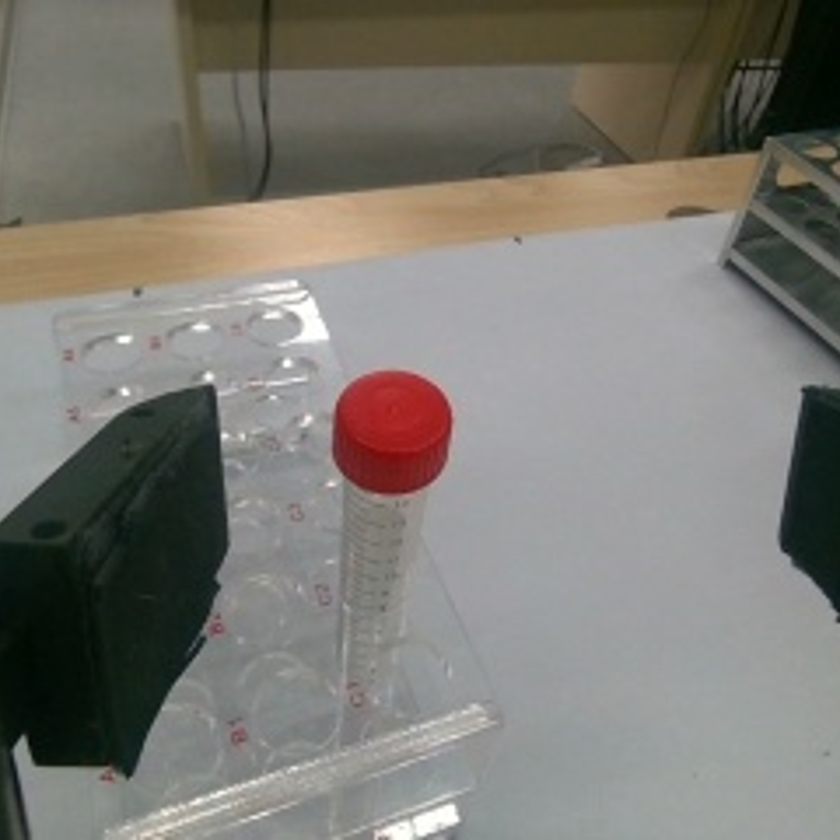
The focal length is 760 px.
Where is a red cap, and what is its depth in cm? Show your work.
Position in the image: (393, 411)
Opposite edges: (392, 372), (392, 491)
Size in pixels = 491 - 372 = 119 px
Actual size ~ 2.2 cm
Depth = focal length * actual size / size in pixels = 760 * 2.2 / 119 = 14.1 cm
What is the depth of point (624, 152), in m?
2.068
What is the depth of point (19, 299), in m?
0.373
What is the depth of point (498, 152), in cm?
202.9
